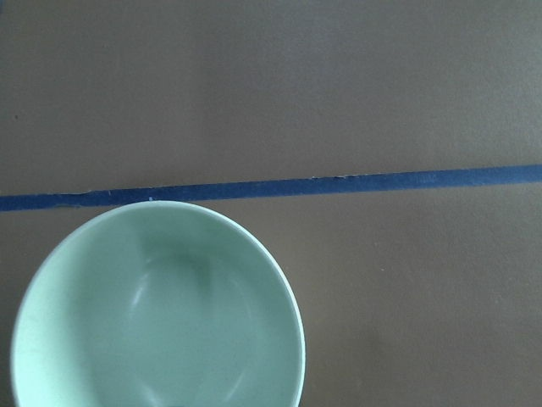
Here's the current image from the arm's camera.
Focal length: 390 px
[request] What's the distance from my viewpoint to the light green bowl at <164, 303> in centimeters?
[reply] 22.3
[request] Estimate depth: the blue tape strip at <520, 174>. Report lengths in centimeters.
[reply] 22.5
